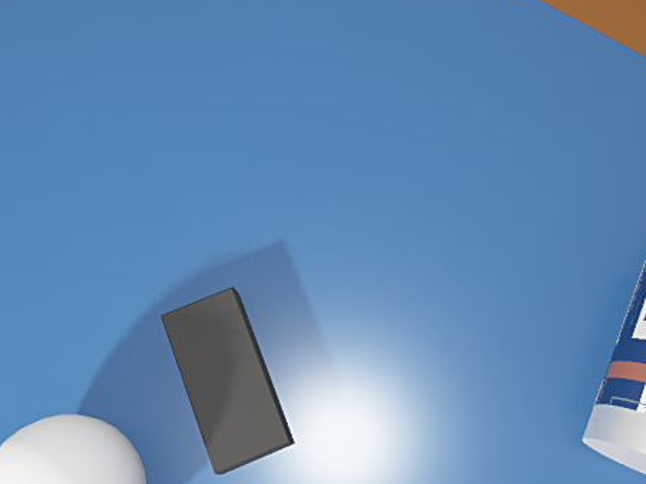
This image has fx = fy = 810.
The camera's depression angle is 74 degrees.
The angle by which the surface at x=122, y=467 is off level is 67 degrees.
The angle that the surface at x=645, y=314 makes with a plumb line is 25 degrees.
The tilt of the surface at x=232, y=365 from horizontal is 0 degrees.
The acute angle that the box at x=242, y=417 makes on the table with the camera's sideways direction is 69 degrees.
